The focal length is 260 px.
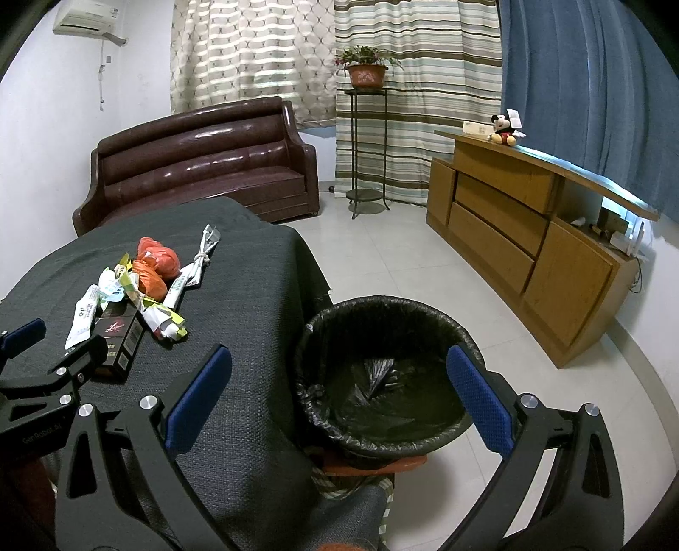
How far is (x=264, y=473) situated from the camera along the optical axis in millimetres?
115

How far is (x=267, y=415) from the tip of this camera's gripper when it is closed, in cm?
7.6

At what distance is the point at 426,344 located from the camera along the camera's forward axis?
36.3 cm

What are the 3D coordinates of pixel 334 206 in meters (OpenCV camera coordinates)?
(-0.048, -0.535, 2.016)

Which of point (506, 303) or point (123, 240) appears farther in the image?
point (506, 303)

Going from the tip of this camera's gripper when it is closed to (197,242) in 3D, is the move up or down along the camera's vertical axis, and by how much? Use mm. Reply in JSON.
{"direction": "up", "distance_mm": 82}

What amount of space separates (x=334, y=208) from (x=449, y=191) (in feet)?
3.043

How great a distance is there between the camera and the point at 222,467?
0.344 ft

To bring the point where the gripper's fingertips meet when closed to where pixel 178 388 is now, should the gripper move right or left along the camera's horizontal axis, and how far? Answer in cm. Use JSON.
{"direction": "left", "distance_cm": 5.7}

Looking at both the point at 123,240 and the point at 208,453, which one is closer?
the point at 208,453

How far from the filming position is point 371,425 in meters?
0.300

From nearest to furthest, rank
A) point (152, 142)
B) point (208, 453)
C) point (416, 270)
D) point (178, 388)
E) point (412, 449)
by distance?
1. point (178, 388)
2. point (208, 453)
3. point (412, 449)
4. point (416, 270)
5. point (152, 142)

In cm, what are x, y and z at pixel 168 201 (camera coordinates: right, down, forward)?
(-115.3, -49.3, 143.3)

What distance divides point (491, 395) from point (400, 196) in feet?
6.731

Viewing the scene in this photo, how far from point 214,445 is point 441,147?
6.468 feet

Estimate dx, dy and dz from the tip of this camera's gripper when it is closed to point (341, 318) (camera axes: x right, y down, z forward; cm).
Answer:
(0.0, 2.4, 23.1)

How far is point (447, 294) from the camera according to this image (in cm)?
110.4

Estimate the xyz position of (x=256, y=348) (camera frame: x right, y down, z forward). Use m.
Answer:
(-0.062, 0.054, 0.181)

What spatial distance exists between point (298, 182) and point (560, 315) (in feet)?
5.390

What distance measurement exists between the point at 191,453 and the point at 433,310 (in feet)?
1.095

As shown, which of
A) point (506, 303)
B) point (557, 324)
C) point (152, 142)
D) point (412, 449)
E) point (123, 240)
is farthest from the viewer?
point (152, 142)

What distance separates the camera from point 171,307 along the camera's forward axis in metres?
0.204

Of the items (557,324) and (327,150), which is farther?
(327,150)

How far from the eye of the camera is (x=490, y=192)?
990 millimetres

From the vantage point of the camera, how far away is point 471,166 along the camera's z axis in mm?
1045

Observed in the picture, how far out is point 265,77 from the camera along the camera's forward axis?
5.425ft

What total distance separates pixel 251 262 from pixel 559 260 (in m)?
0.927
